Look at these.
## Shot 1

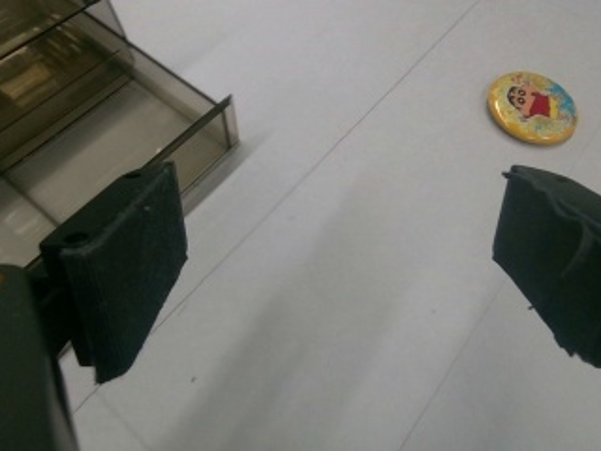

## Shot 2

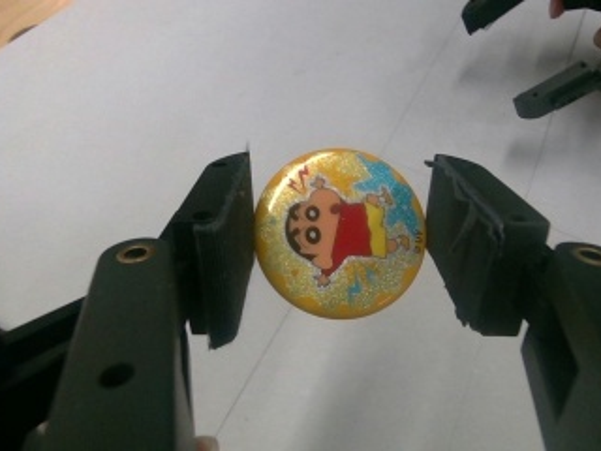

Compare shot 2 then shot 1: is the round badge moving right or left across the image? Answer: right
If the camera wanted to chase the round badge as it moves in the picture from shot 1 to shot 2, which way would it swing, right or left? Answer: left
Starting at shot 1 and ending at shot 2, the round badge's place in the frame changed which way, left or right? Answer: left
